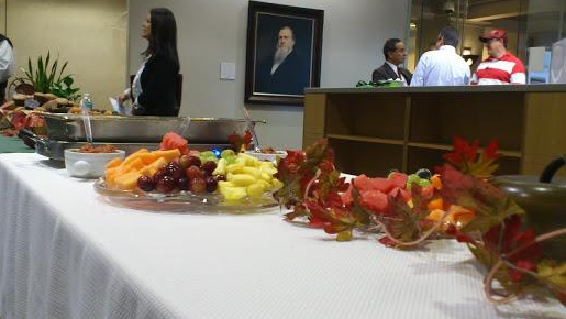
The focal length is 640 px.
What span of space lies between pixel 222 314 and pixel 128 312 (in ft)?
0.53

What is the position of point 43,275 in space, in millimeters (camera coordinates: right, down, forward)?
(-394, 191, 1049)

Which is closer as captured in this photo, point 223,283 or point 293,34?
point 223,283

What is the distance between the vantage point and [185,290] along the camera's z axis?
0.62 m

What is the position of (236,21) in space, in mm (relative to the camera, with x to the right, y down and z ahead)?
(-396, -1182, 5474)

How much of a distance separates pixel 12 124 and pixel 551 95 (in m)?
2.34

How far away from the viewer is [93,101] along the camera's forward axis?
6487 mm

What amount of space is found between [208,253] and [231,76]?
479 centimetres

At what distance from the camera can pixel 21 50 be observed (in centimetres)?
629

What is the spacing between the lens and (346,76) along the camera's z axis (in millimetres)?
6064

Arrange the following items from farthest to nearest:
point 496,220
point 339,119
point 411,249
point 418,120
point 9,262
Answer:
point 339,119 > point 418,120 > point 9,262 > point 411,249 > point 496,220

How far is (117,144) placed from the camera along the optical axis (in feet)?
5.54

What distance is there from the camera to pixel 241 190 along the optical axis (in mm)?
1060

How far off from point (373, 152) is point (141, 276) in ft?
12.6

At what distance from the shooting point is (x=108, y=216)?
3.24 ft

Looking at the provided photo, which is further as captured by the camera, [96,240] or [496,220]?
[96,240]

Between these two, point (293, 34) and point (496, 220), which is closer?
point (496, 220)

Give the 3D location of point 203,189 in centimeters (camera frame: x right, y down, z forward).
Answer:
(-13, 5, 107)

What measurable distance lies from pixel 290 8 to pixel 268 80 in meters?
0.68

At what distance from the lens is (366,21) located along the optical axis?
6.13 metres

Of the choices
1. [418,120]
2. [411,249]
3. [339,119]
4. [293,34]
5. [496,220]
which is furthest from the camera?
[293,34]

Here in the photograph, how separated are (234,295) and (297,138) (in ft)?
17.3

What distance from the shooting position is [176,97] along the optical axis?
3868 mm
